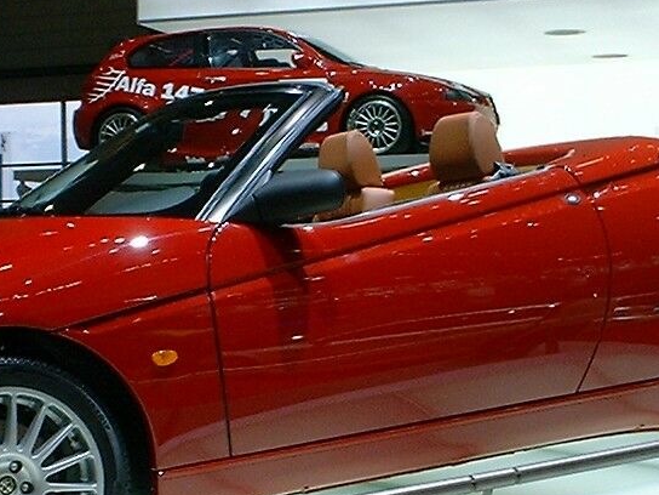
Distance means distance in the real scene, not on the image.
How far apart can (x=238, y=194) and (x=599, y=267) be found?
98 cm

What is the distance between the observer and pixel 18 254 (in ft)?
11.1

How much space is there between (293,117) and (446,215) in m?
0.44

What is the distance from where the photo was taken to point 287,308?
3.49m

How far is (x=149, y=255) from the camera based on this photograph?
3.41 m

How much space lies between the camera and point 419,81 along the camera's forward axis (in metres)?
7.65

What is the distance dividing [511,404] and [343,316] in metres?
0.54

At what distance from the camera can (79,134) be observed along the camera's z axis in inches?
325

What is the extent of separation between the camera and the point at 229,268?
3.47 meters

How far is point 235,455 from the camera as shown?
11.2 feet

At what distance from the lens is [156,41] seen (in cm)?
849

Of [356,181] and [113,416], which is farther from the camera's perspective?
[356,181]

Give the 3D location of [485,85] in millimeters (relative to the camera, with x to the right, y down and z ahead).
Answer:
(1020, -1059, 10568)

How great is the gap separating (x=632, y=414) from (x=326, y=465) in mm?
969

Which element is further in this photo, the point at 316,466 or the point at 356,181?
the point at 356,181

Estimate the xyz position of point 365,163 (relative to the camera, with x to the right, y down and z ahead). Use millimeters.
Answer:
(93, -220, 4195)

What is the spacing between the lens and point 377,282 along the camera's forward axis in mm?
3644

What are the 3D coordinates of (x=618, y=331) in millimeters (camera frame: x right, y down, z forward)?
(727, 214, 4026)

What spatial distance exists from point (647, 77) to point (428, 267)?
6.75 meters

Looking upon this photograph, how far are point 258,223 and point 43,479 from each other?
782 mm
